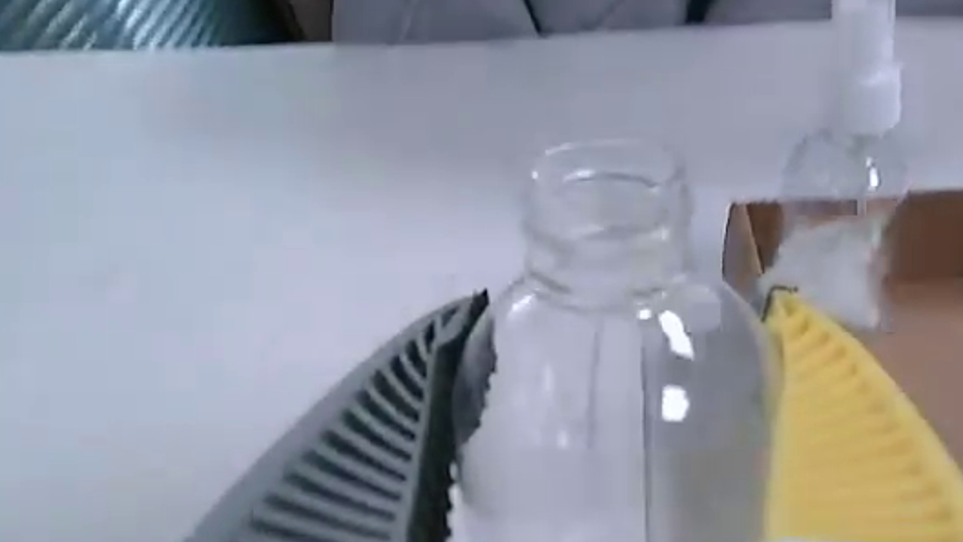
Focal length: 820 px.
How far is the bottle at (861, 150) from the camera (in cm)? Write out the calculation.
True size ≈ 3.3 cm
Edges: (804, 138), (904, 160)
Apparent size = sqrt((904 - 804)^2 + (160 - 138)^2) = 102 px
Depth = focal length * true size / apparent size = 820 * 3.3 / 102 = 26.5 cm
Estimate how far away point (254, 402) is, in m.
0.31
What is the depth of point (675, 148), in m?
0.41
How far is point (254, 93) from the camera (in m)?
0.44
